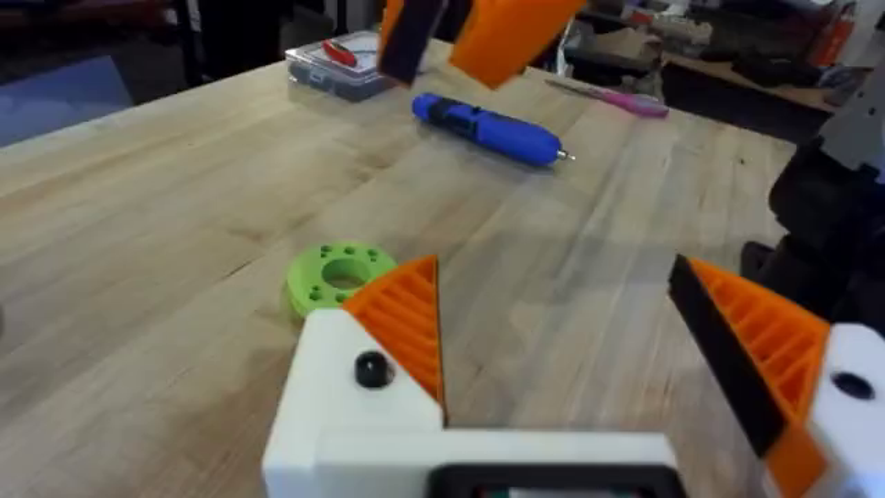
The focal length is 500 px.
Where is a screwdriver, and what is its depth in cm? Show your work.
Location: (502, 133)
Endpoints: (488, 147), (499, 114)
Size in the image = √((499 - 488)² + (147 - 114)²) = 35 px
True size ≈ 4.3 cm
Depth = focal length × true size / size in the image = 500 × 4.3 / 35 = 61.4 cm
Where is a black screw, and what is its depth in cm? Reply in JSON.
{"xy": [852, 385], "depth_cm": 9.2}
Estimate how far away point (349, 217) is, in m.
0.49
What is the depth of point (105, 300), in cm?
36.9
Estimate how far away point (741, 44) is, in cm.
177.4
